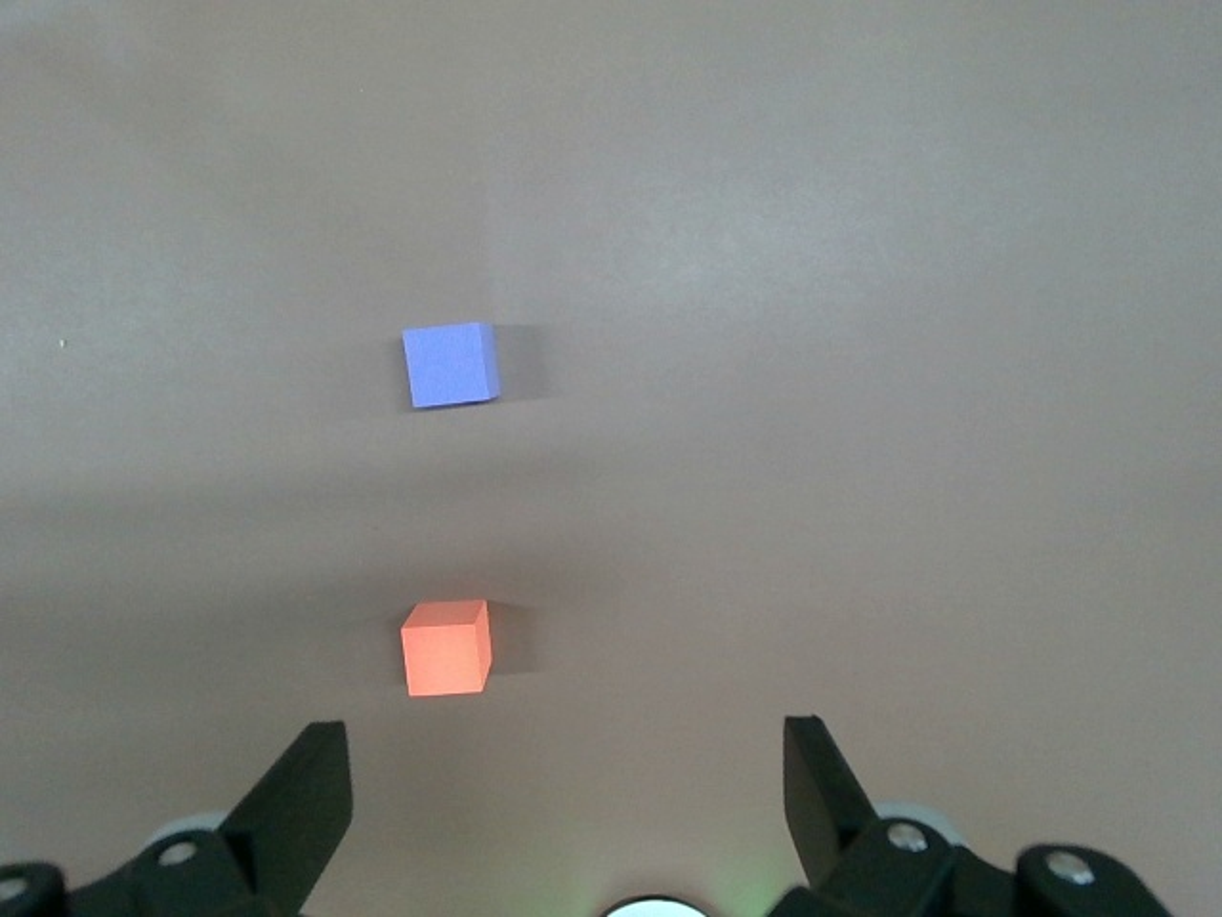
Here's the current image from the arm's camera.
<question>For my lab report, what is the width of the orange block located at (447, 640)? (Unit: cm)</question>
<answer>about 7.0 centimeters</answer>
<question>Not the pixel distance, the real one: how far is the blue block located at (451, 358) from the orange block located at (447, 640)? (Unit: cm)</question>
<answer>about 23.1 centimeters</answer>
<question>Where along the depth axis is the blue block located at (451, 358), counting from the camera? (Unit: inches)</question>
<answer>about 22.4 inches</answer>
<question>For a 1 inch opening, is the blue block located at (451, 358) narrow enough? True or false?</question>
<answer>false</answer>
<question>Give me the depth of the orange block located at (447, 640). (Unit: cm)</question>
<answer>about 60.8 centimeters</answer>
